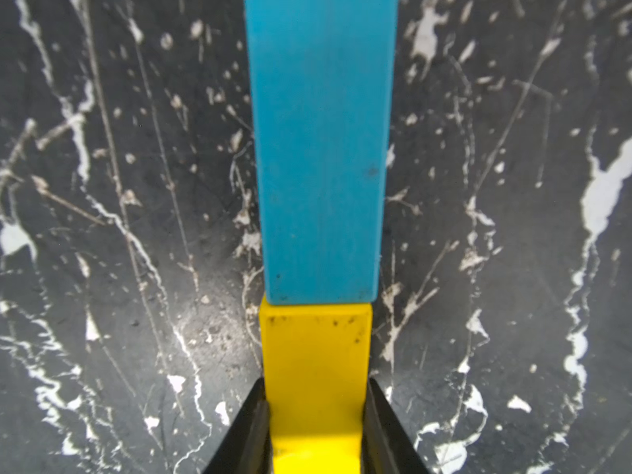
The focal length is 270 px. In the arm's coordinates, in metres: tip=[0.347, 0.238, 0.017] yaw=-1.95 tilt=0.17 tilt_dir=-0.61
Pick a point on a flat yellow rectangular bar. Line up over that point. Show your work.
Flat yellow rectangular bar: at (315, 352)
Spot straight below the gripper: (322, 390)
Error right in the image ≈ -0.003 m
Error up in the image ≈ 0.027 m
Image right, in the arm's axes = (cos(yaw), sin(yaw)) = (cos(-1.95), sin(-1.95)) = (-0.370, -0.929)
Image up, in the arm's axes = (-sin(yaw), cos(yaw)) = (0.929, -0.370)
Move = error right × image right + error up × image up = -0.003 × (-0.370, -0.929) + 0.027 × (0.929, -0.370) = (0.026, -0.007) m
Target = tip + move = (0.347, 0.238) + (0.026, -0.007) = (0.373, 0.231) m
Distance to move = √(0.026² + (-0.007)²) = 0.027 m
Lined up before moving (within 0.02 m)? 0.027 ≥ 0.02, so no
